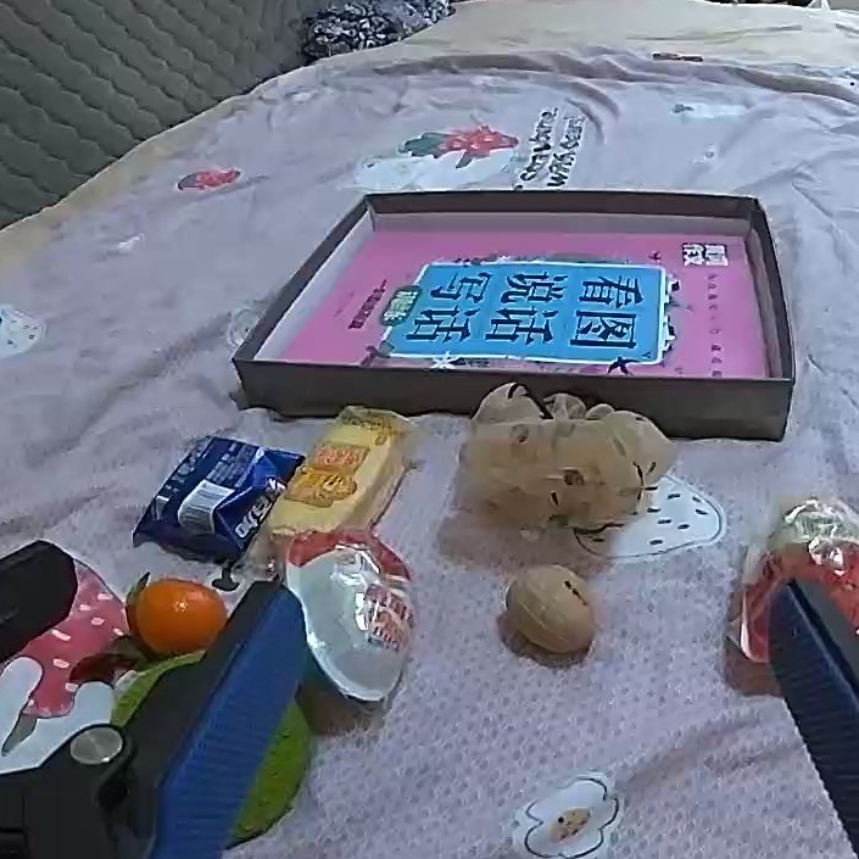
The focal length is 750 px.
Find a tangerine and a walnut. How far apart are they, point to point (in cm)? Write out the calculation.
Tangerine: pixel (178, 615), depth ~ 25.8 cm
Walnut: pixel (552, 609), depth ~ 25.5 cm
Difference in the image plane ~ 14.6 cm
Depth difference = 25.8 - 25.5 = 0.3 cm
Straight-line distance = sqrt(difference in the image plane**2 + depth difference**2) = sqrt(14.6**2 + 0.3**2) = 14.6 cm
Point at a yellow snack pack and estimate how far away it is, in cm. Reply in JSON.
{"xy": [342, 485], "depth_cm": 31.7}
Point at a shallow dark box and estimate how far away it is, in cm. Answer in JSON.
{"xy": [346, 385], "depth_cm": 39.1}
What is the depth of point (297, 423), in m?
0.397
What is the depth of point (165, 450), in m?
0.373
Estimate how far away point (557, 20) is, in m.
1.368
